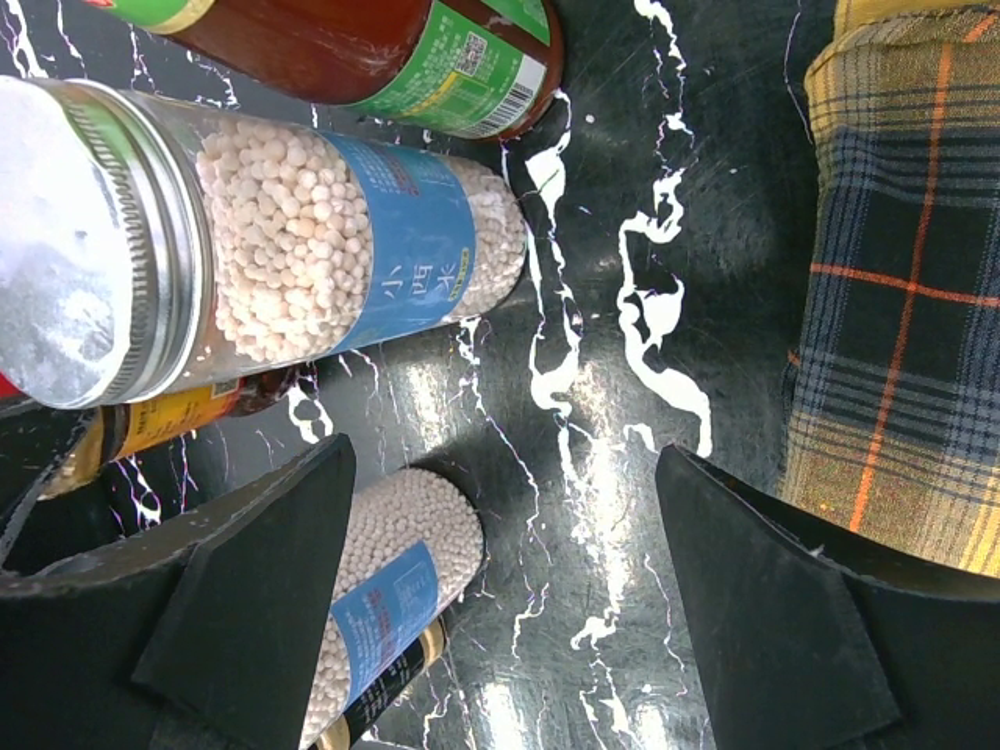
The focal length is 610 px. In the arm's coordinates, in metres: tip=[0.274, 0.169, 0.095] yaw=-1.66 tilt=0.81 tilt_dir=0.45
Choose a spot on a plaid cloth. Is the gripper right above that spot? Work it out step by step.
Plaid cloth: at (894, 417)
Spot straight below the gripper: (610, 395)
Offset right in the picture ≈ 0.086 m
Offset up in the picture ≈ 0.009 m (measured in the arm's xy plane; from this camera angle, the point appears below the landing spot)
Picture right, in the arm's axes = (cos(yaw), sin(yaw)) = (cos(-1.66), sin(-1.66)) = (-0.089, -0.996)
Picture up, in the arm's axes = (-sin(yaw), cos(yaw)) = (0.996, -0.089)
Move = offset right × picture right + offset up × picture up = 0.086 × (-0.089, -0.996) + 0.009 × (0.996, -0.089) = (0.001, -0.086) m
Goal = tip + move = (0.274, 0.169) + (0.001, -0.086) = (0.275, 0.083) m
Distance to move = √(0.001² + (-0.086)²) = 0.086 m
Lined up (within 0.02 m)? 0.086 ≥ 0.02, so no
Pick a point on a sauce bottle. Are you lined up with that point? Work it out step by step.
Sauce bottle: at (466, 69)
Spot straight below the gripper: (610, 395)
Offset right in the picture ≈ -0.019 m
Offset up in the picture ≈ 0.097 m
Picture right, in the arm's axes = (cos(yaw), sin(yaw)) = (cos(-1.66), sin(-1.66)) = (-0.089, -0.996)
Picture up, in the arm's axes = (-sin(yaw), cos(yaw)) = (0.996, -0.089)
Move = offset right × picture right + offset up × picture up = -0.019 × (-0.089, -0.996) + 0.097 × (0.996, -0.089) = (0.098, 0.010) m
Goal = tip + move = (0.274, 0.169) + (0.098, 0.010) = (0.372, 0.179) m
Distance to move = √(0.098² + 0.010²) = 0.099 m
Lined up (within 0.02 m)? 0.099 ≥ 0.02, so no
